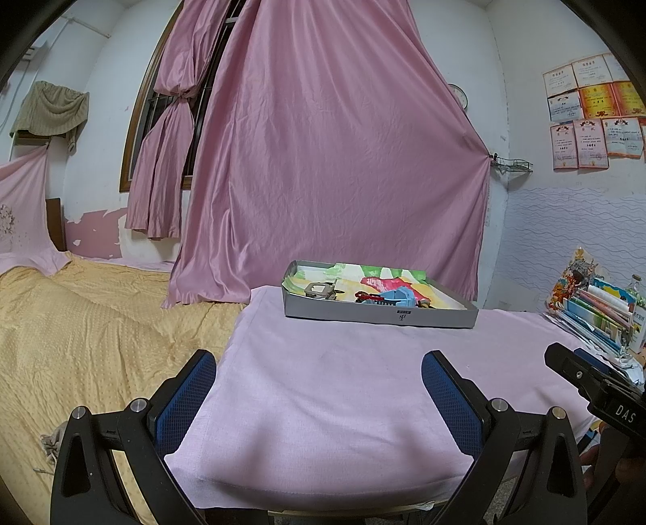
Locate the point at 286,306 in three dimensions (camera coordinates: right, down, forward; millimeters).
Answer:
(-47, 37, 357)

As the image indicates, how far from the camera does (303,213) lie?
1.110 meters

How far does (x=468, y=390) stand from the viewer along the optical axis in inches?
2.80

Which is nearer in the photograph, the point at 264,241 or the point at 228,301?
the point at 228,301

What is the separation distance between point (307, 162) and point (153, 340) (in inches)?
38.15

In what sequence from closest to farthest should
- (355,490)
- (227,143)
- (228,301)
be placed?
(355,490) → (228,301) → (227,143)

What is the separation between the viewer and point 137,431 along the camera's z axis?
0.049 metres

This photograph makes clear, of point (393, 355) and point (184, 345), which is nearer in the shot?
point (393, 355)

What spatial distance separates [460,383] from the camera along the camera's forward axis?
0.076 meters

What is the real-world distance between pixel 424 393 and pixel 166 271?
4.879 feet

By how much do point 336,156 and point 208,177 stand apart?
0.613 m

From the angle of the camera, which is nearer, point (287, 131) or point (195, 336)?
point (195, 336)

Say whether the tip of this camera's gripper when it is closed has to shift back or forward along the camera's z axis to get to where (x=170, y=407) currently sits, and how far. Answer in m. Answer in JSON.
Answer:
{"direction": "back", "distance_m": 0.066}

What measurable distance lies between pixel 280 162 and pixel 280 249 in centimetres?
40.8

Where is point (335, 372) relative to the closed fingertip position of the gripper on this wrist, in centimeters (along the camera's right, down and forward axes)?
(1.8, 6.1, 11.8)

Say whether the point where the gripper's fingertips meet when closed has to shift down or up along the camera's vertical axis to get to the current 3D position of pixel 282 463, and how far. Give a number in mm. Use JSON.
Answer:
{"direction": "down", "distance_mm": 90}

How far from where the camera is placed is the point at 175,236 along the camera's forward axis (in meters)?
1.276

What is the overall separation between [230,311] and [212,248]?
337 mm

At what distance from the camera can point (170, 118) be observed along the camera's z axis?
1084 mm

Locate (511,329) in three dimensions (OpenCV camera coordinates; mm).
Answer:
(397, 100, 394)

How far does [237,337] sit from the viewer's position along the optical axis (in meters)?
0.284

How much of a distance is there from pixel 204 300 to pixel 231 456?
82.8 centimetres

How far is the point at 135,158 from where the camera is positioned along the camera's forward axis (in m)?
1.163

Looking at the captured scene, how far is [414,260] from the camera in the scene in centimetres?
119.7

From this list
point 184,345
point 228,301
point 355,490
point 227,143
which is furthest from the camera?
point 227,143

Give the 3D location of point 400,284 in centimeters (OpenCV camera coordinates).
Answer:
(19.5, 0.7, 57.5)

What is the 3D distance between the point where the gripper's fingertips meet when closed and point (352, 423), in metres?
0.101
